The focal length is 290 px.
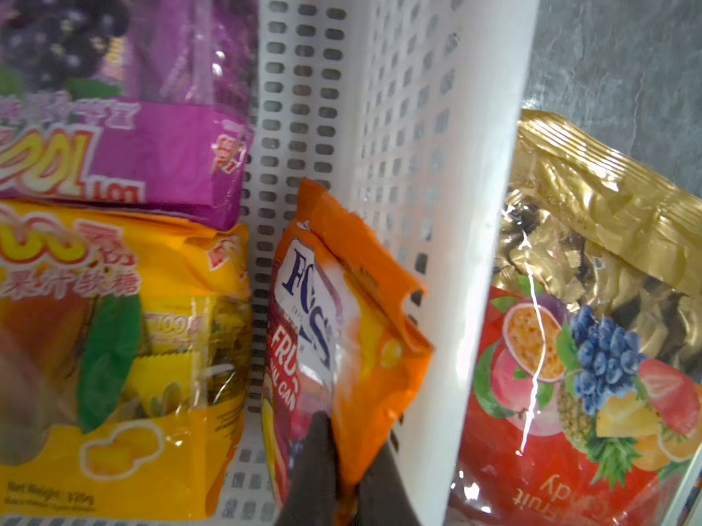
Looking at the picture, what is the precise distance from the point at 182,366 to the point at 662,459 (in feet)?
0.832

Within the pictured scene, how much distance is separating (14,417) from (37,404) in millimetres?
13

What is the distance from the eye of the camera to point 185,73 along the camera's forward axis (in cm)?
10.4

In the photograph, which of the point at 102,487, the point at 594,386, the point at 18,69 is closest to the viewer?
the point at 18,69

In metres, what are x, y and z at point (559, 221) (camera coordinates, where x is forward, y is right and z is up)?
(0.167, 0.113, 0.021)

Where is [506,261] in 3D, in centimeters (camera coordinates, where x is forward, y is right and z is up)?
(15.9, 8.1, 0.1)

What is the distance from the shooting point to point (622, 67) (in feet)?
0.583

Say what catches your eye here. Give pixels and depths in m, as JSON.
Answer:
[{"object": "mid-sized yellow candy bag", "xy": [72, 341], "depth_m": 0.116}]

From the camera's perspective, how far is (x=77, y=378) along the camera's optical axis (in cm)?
11.8

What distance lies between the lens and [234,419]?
0.475 feet

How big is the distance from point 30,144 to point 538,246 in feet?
0.754

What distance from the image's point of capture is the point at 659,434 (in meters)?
0.170

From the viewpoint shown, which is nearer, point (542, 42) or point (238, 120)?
point (238, 120)

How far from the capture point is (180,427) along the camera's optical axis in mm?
127

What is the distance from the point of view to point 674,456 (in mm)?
171

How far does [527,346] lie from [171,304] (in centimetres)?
17.1

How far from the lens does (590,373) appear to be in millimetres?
164

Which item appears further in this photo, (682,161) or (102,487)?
(682,161)
